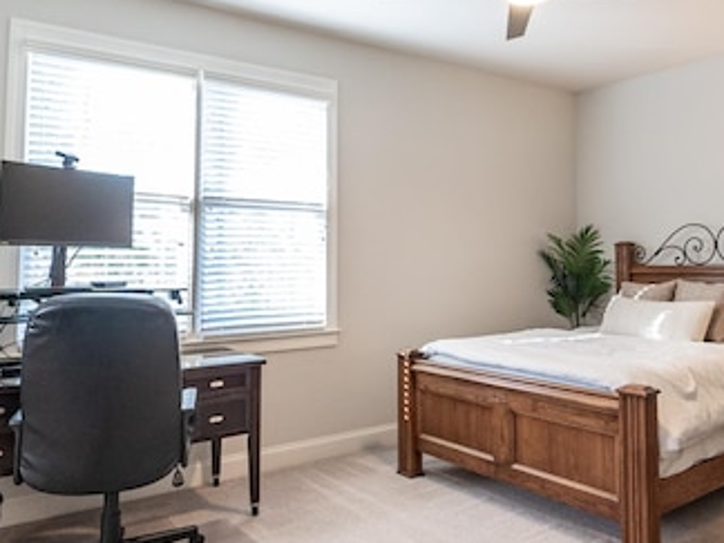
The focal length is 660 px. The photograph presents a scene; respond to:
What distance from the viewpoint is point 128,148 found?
391 centimetres

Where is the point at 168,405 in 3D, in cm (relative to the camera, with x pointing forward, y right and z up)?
(282, -74, -52)

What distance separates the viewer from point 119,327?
270 centimetres

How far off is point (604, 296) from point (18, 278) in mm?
4244

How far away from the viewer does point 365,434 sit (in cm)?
469

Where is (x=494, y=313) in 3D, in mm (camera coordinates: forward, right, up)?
(5379, 1106, -340)

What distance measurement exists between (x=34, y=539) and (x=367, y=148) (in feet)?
9.50

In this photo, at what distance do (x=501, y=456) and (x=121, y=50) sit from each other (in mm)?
3036

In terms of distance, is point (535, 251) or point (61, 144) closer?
point (61, 144)

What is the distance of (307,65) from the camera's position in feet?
14.6

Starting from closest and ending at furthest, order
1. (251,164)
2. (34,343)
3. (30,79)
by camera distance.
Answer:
(34,343)
(30,79)
(251,164)

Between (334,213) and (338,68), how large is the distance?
39.8 inches

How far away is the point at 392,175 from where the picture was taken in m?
4.82

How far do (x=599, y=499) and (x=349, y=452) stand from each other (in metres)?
2.01

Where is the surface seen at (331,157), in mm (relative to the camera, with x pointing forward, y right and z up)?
(4548, -184, 784)

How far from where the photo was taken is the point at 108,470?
275cm

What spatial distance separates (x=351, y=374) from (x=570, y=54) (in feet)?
9.30

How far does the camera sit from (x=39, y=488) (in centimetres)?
276

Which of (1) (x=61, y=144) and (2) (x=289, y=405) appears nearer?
(1) (x=61, y=144)

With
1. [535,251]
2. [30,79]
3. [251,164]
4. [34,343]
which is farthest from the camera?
[535,251]

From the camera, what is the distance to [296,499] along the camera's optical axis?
380 centimetres

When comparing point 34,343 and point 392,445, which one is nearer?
point 34,343

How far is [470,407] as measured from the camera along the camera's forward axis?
145 inches
